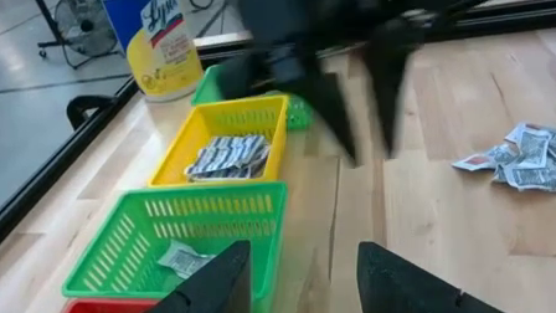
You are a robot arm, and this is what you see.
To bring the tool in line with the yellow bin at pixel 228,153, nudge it left.
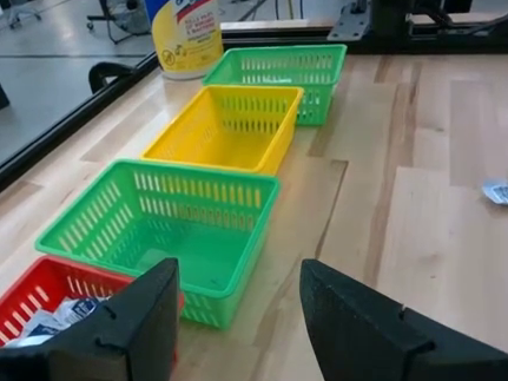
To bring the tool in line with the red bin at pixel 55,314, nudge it left.
